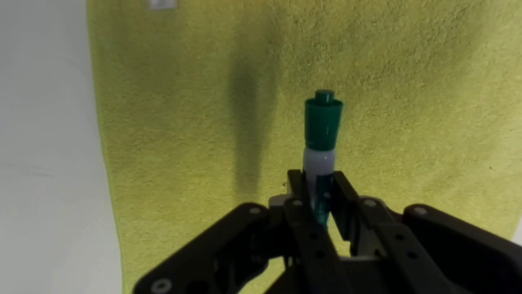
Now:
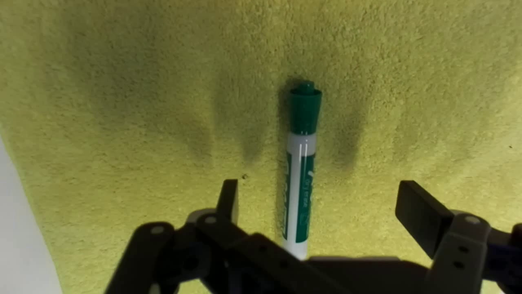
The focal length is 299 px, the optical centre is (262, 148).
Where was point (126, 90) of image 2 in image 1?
[203, 115]
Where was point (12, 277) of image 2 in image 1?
[83, 263]
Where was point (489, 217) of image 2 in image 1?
[475, 223]
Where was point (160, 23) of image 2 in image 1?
[236, 68]
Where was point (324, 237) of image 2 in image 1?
hidden
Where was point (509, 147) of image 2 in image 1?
[490, 168]
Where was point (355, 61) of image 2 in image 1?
[375, 99]
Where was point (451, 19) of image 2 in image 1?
[446, 73]
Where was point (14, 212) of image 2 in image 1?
[97, 207]
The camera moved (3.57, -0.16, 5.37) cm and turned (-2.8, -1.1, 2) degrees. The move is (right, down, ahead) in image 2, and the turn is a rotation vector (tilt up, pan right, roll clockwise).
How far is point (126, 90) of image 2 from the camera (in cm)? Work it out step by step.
Same point in image 1: (203, 115)
Lens distortion: small
Corrected for the turn = (203, 115) rotated by (2.8, 1.1, -2) degrees = (207, 102)
Disparity in x = 207 - 126 = 81 px
Pixels from centre = 207 - 262 = -55 px
Depth = (focal length * move right - pixels from centre * move ahead) / disparity = (299 * 3.57 - (-55) * 5.37) / 81 = (1067.43 - (-295.35)) / 81 = 1362.78 / 81 = 16.8 cm
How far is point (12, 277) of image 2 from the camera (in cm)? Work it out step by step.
Same point in image 1: (83, 263)
Lens distortion: small
Corrected for the turn = (83, 263) rotated by (2.8, 1.1, -2) degrees = (98, 251)
Disparity in x = 98 - 12 = 86 px
Pixels from centre = 98 - 262 = -164 px
Depth = (focal length * move right - pixels from centre * move ahead) / disparity = (299 * 3.57 - (-164) * 5.37) / 86 = (1067.43 - (-880.68)) / 86 = 1948.11 / 86 = 22.7 cm
